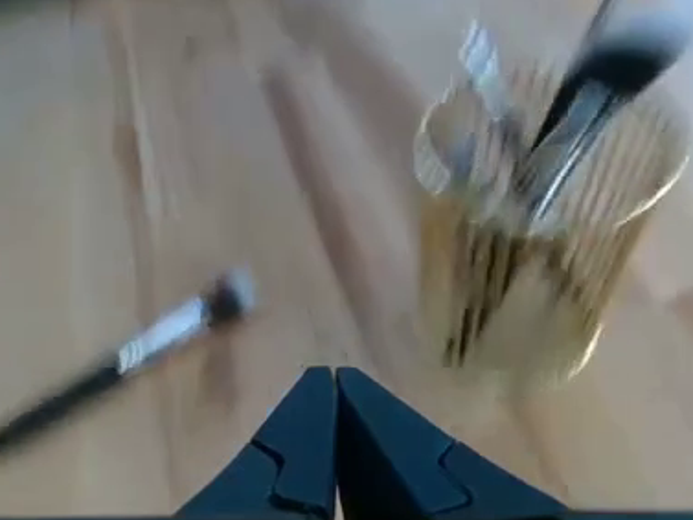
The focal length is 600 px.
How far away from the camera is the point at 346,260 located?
30.7 cm

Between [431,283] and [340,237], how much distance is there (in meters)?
0.091

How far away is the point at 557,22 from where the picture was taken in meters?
0.426

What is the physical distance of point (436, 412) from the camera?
251mm

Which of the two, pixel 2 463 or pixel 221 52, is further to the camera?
pixel 221 52

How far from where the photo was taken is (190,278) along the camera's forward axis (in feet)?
1.012

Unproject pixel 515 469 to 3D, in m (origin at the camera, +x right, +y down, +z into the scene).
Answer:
(0.064, 0.081, 0.234)

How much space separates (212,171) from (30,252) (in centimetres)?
11.7

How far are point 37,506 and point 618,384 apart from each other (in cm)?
24.7

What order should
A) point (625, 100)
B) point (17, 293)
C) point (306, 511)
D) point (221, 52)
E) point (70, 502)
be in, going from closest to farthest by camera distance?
point (306, 511)
point (625, 100)
point (70, 502)
point (17, 293)
point (221, 52)

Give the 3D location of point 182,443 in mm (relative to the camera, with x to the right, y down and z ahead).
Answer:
(-71, 79, 249)

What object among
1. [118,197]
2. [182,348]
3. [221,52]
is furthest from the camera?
[221,52]

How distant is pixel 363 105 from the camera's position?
389 millimetres

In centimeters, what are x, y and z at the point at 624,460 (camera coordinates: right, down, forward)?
(10.4, 7.6, 23.3)

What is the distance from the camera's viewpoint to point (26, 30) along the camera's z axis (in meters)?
0.506

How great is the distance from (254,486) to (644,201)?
0.547 ft

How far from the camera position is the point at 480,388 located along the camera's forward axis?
0.256m

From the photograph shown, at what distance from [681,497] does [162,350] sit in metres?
0.219

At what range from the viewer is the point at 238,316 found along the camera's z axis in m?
0.289

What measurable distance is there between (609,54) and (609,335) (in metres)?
0.122

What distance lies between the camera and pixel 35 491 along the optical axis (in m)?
0.239

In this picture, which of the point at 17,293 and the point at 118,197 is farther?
the point at 118,197

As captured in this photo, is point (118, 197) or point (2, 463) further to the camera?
point (118, 197)
